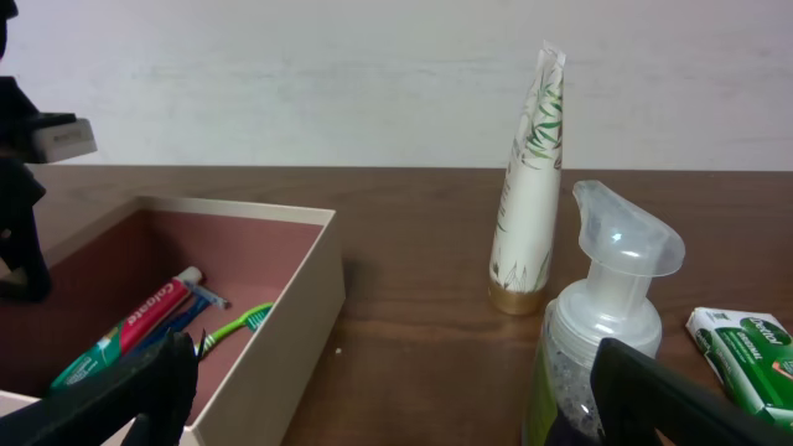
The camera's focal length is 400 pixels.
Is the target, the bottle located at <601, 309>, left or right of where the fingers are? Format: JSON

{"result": "right"}

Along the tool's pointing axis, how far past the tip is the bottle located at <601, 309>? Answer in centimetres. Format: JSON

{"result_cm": 6.0}

